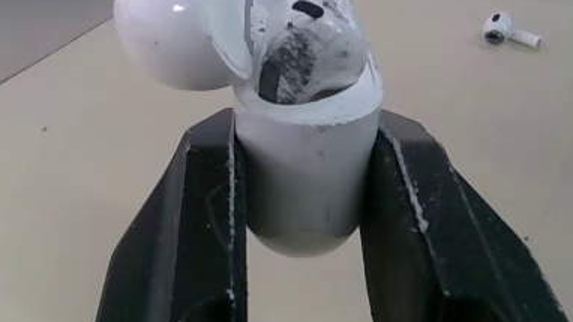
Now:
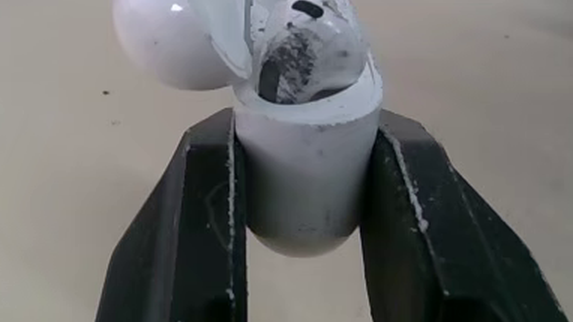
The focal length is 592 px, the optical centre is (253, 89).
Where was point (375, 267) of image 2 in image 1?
on the gripper
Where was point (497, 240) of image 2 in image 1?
on the gripper
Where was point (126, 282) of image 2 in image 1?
on the gripper
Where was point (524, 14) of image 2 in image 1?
out of view
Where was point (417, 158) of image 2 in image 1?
on the gripper
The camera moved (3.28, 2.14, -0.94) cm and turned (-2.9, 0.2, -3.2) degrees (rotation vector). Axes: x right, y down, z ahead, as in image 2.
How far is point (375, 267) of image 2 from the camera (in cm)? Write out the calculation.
Match in image 1: it moves with the camera, so can't triangulate
Depth by eye ≈ 7.8 cm
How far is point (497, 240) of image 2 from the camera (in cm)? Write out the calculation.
Match in image 1: it moves with the camera, so can't triangulate
Depth by eye ≈ 6.6 cm
